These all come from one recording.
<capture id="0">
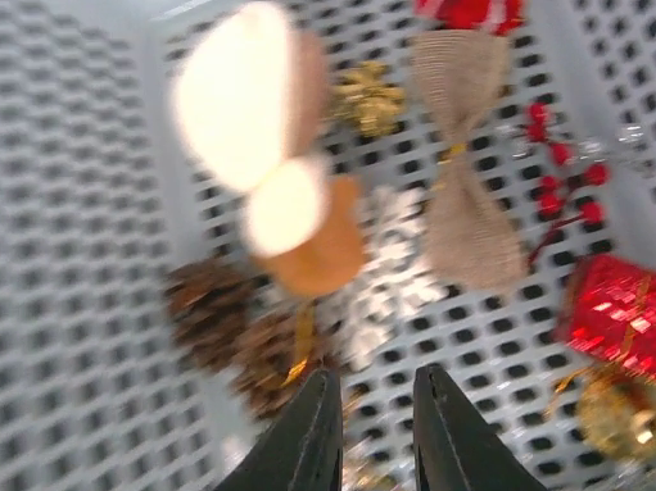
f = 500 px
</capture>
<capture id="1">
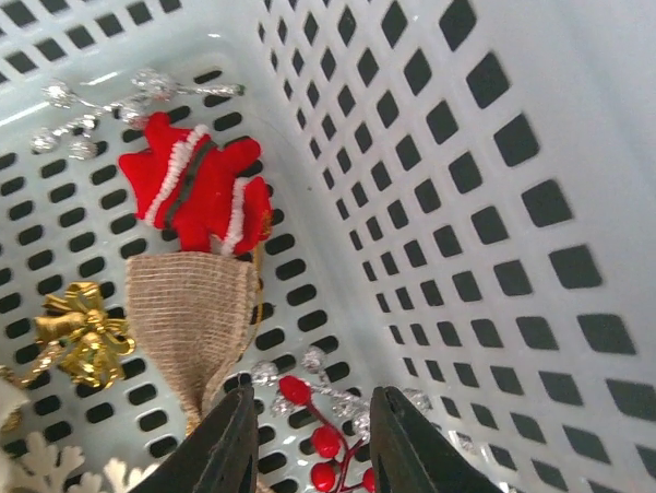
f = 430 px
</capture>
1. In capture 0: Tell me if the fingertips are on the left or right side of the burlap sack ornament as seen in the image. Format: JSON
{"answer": "left"}
